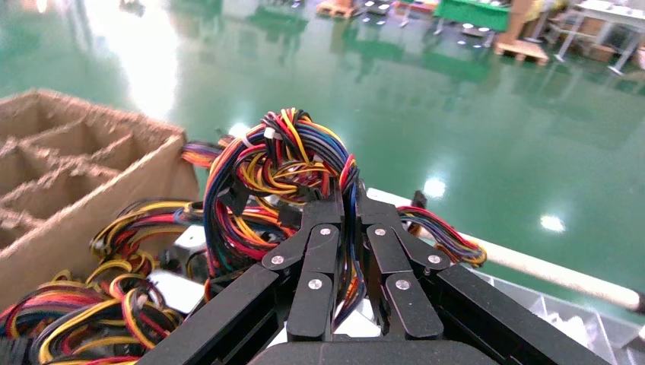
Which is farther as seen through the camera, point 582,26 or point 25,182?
point 582,26

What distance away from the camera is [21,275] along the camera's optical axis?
275 millimetres

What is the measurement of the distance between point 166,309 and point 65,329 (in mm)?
90

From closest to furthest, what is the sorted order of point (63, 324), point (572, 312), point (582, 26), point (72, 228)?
point (63, 324) → point (72, 228) → point (572, 312) → point (582, 26)

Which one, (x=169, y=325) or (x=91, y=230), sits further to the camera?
(x=91, y=230)

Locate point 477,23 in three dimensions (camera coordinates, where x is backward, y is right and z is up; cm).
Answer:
(-477.6, 221.1, 235.7)

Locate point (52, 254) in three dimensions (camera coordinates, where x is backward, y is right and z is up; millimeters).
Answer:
(-295, -244, -61)

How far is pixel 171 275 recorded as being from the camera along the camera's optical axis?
313 mm

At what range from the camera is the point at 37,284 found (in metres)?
0.286

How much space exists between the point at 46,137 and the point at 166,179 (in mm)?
175

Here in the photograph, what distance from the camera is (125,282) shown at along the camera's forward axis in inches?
9.59

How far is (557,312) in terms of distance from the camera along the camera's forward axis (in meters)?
0.462

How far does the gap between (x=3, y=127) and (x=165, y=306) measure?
40.1 centimetres

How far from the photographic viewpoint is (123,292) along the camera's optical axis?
229mm

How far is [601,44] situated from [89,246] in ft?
24.056

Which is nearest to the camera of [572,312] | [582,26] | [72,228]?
[72,228]

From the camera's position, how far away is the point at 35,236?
11.10 inches

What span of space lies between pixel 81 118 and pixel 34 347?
0.390 m

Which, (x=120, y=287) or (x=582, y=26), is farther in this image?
(x=582, y=26)

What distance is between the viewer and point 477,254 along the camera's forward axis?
15.89 inches

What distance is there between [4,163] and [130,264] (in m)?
0.227

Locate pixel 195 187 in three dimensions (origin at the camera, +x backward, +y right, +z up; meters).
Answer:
(-0.471, -0.184, -0.002)

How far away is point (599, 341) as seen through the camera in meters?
0.429
